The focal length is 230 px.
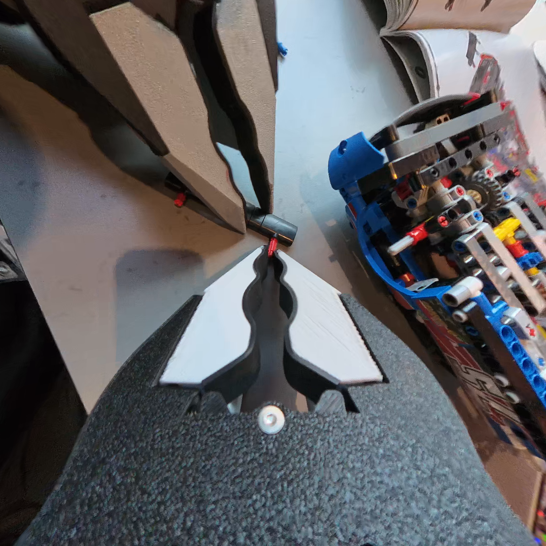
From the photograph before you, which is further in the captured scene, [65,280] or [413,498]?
[65,280]

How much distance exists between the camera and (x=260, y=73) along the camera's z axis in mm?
108

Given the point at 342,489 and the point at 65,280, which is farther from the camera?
the point at 65,280

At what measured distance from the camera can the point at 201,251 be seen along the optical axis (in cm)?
14.4

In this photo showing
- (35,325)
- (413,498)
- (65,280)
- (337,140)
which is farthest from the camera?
(337,140)

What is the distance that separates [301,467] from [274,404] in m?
0.09

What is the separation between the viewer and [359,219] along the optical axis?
0.14m

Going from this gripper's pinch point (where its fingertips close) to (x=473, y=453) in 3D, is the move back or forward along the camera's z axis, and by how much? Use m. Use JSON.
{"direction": "back", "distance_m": 0.103}

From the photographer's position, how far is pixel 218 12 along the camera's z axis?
0.09 metres

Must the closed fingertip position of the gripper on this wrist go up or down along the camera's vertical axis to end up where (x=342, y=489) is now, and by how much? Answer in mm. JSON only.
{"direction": "down", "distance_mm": 54}

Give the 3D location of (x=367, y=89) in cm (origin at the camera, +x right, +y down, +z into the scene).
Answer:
(8.9, -17.4, 21.7)

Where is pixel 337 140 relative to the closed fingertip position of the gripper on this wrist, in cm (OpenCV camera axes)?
(5.5, -9.9, 4.1)

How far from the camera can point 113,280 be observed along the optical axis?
0.13 meters

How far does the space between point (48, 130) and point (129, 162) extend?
44 millimetres

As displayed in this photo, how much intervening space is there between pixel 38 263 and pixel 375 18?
0.37 metres

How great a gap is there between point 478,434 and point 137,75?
290mm

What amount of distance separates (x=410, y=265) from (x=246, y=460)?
0.483 feet

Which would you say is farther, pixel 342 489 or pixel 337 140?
pixel 337 140

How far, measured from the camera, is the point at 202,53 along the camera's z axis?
10.0cm

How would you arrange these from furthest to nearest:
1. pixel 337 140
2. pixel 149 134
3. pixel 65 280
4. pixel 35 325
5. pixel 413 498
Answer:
pixel 337 140 → pixel 35 325 → pixel 65 280 → pixel 149 134 → pixel 413 498

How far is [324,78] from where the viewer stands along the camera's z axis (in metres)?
0.20

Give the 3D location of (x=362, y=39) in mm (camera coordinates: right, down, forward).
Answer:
(89, -233, 229)

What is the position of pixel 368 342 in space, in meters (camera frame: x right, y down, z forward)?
(0.031, 0.023, 0.075)

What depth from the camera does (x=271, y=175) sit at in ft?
0.44

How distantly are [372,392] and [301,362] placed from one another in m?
0.02

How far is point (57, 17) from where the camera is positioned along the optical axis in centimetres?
6.5

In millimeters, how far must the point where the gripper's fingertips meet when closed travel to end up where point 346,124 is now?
141
